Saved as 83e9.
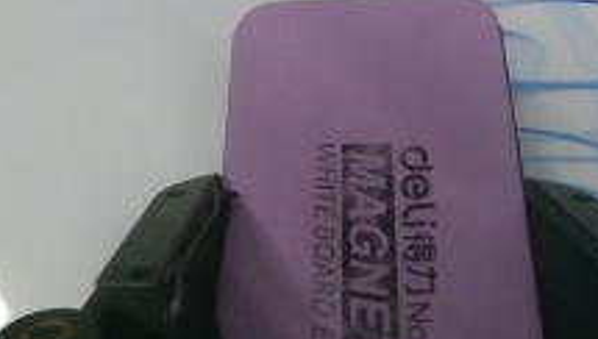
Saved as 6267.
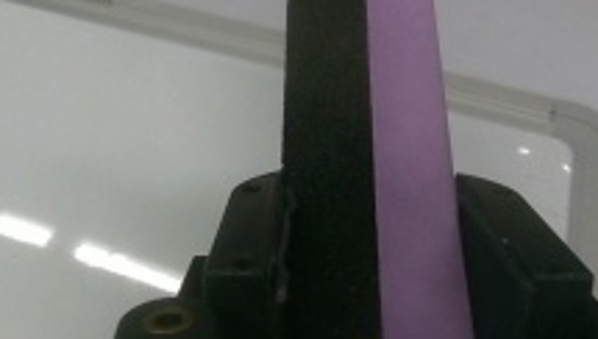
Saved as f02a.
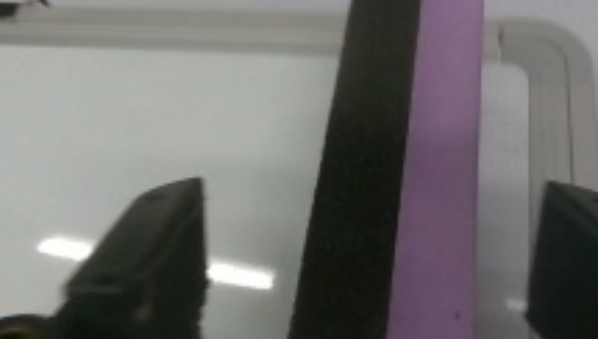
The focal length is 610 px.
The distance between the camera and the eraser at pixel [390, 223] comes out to 0.105 metres.
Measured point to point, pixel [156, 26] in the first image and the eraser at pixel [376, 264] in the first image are 0.102 metres apart.
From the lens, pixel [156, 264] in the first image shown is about 0.070 metres away.
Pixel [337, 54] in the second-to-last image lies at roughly 0.118 metres from the camera.
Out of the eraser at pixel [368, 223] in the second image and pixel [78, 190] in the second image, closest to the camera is the eraser at pixel [368, 223] in the second image.
